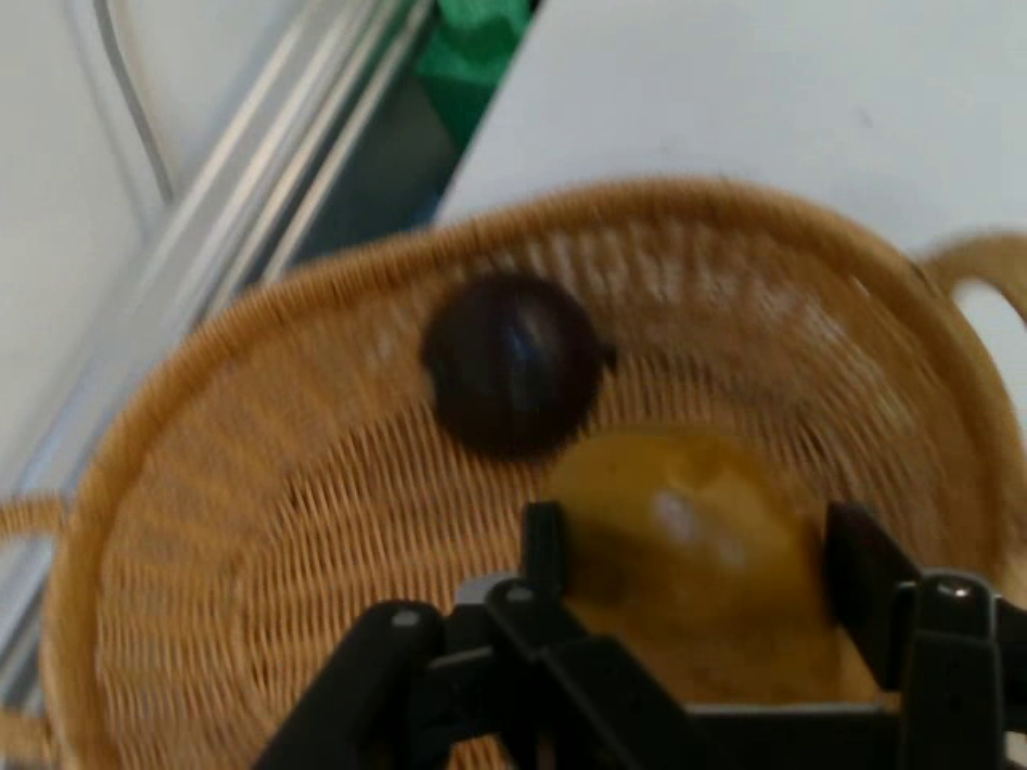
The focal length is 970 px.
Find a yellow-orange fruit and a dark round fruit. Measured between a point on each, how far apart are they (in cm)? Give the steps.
Yellow-orange fruit: pixel (698, 538), depth ~ 16.7 cm
Dark round fruit: pixel (511, 363), depth ~ 36.4 cm
Difference across the image ~ 4.8 cm
Depth difference = 36.4 - 16.7 = 19.7 cm
Distance = sqrt(difference across the image**2 + depth difference**2) = sqrt(4.8**2 + 19.7**2) = 20.3 cm
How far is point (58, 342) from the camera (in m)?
0.56
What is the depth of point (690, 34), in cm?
52.8
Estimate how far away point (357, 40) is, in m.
0.64
